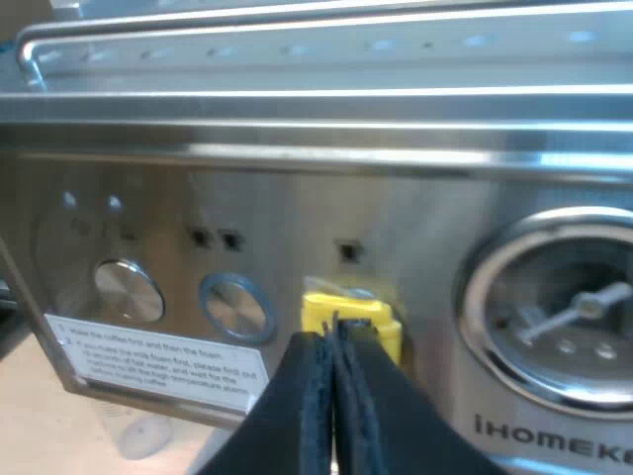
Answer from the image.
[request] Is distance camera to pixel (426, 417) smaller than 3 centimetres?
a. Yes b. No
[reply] b. No
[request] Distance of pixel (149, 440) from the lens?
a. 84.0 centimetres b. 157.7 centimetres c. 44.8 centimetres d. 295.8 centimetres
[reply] c. 44.8 centimetres
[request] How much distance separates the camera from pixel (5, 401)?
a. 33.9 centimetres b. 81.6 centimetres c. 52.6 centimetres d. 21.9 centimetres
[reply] c. 52.6 centimetres
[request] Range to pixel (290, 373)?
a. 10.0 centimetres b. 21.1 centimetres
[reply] a. 10.0 centimetres
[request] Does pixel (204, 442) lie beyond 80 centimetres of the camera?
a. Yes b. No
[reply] b. No
